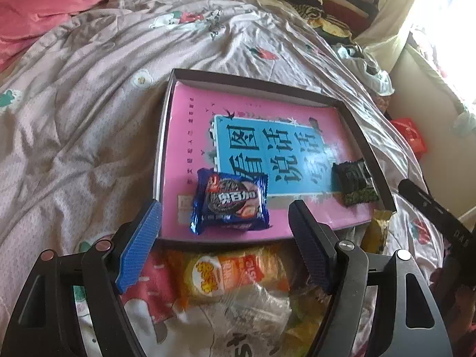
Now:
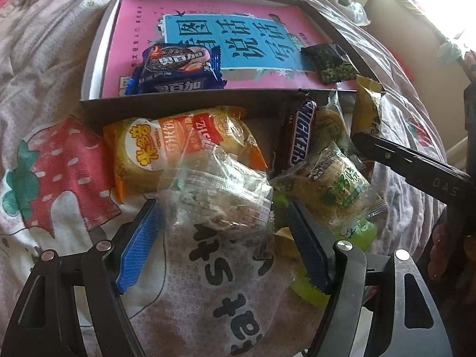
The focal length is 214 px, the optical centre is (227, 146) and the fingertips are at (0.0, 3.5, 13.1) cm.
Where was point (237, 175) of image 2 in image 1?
[270, 304]
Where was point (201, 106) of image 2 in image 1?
[250, 246]
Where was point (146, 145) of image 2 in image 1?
[209, 278]
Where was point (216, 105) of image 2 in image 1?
[261, 245]
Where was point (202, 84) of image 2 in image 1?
[252, 225]
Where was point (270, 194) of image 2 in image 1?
[289, 314]
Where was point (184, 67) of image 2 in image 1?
[240, 210]
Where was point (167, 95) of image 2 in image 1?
[228, 242]
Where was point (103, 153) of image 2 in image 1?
[169, 274]
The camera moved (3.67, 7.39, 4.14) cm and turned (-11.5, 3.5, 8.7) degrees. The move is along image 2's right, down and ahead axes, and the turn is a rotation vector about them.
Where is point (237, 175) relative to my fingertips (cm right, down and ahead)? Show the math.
Match in image 1: (270, 304)
Lens distortion: too large to triangulate
Estimated depth: about 10.7 cm
Right of the camera = (x - centre x) * depth / focal length = (237 - 227) * 10.7 / 214 = 0.5 cm
Down from the camera = (y - centre y) * depth / focal length = (175 - 146) * 10.7 / 214 = 1.4 cm
From the fingertips = (right, down, depth) - fingertips = (0.5, 1.4, 10.7) - (0.0, 3.5, 13.1) = (0.5, -2.1, -2.4) cm
Would closing now pinch that exact spot? no
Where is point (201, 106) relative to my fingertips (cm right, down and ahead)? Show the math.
Match in image 1: (250, 246)
Lens distortion: too large to triangulate
Estimated depth: about 14.0 cm
Right of the camera = (x - centre x) * depth / focal length = (201 - 227) * 14.0 / 214 = -1.7 cm
Down from the camera = (y - centre y) * depth / focal length = (106 - 146) * 14.0 / 214 = -2.6 cm
From the fingertips = (right, down, depth) - fingertips = (-1.7, -2.6, 14.0) - (0.0, 3.5, 13.1) = (-1.7, -6.1, 0.9) cm
Would closing now pinch that exact spot? no
